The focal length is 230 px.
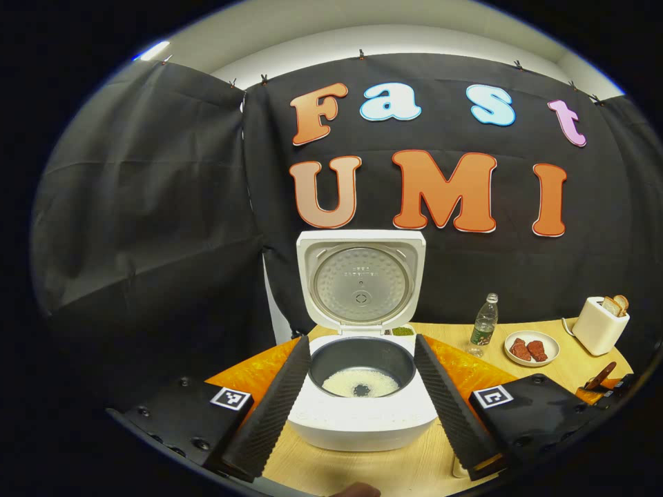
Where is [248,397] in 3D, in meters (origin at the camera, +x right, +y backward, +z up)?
(-0.037, -0.067, -0.069)

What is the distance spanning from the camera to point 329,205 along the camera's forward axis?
88.2 centimetres

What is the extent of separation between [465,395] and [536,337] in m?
0.765

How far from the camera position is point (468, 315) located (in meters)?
0.685

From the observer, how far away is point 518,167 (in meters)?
0.499

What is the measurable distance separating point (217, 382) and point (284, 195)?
3.332 feet

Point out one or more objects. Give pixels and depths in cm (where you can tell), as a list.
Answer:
- white rice cooker [364, 421]
- dark pot [360, 379]: 40.8 cm

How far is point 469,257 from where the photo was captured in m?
0.652

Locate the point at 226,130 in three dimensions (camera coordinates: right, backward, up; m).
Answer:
(-0.541, -0.867, 0.658)

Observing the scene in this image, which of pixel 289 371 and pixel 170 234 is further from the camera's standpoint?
pixel 170 234

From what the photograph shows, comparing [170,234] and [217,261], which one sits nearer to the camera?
[170,234]

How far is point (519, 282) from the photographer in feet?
1.860

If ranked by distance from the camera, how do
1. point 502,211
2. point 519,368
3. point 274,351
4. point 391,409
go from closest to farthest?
point 274,351, point 391,409, point 519,368, point 502,211

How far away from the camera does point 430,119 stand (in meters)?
0.610

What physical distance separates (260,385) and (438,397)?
89 millimetres

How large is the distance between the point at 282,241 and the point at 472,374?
107.2 centimetres

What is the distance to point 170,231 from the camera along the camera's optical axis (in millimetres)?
614

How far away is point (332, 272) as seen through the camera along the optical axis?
17.08 inches
